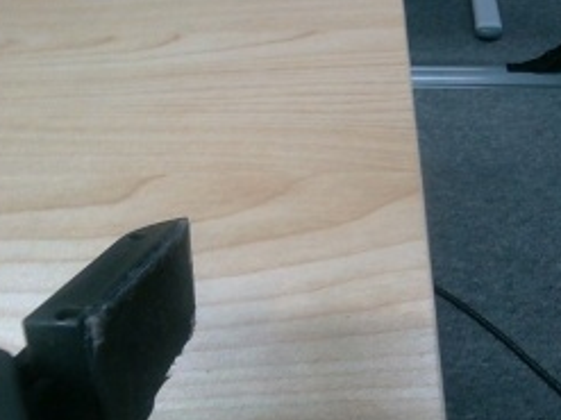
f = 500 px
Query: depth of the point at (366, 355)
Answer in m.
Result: 0.124 metres
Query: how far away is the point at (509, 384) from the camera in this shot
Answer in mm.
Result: 711 millimetres
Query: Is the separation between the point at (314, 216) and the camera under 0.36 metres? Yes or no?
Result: Yes
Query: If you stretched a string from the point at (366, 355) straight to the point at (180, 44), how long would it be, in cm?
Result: 17.8 centimetres
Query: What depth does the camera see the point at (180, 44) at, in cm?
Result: 24.1 centimetres
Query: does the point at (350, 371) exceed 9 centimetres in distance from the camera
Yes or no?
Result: Yes
